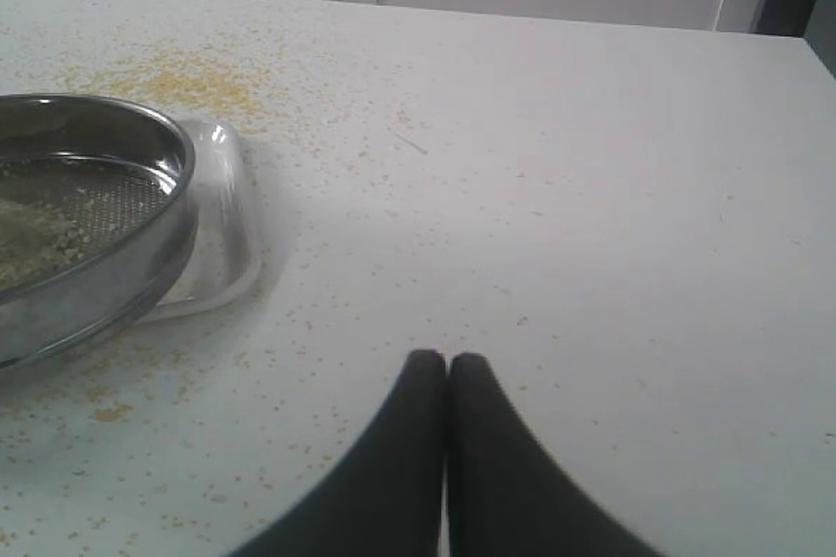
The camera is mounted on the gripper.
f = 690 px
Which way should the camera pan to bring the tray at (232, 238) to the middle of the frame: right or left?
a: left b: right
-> a: left
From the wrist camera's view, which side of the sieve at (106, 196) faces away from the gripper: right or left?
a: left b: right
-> a: left
